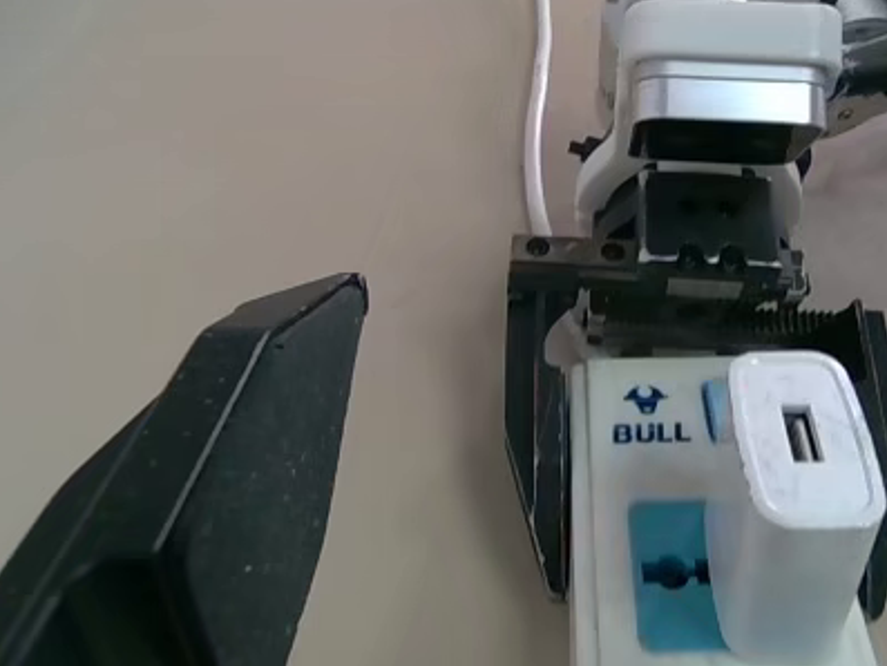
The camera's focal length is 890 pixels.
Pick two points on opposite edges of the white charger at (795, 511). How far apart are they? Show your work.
Actual span ≈ 5.5 cm
Endpoints: (795, 354), (795, 662)
Span in the image = 662 - 354 = 308 px
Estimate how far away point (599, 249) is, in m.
0.233
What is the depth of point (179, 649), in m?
0.062
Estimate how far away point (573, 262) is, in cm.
23.0
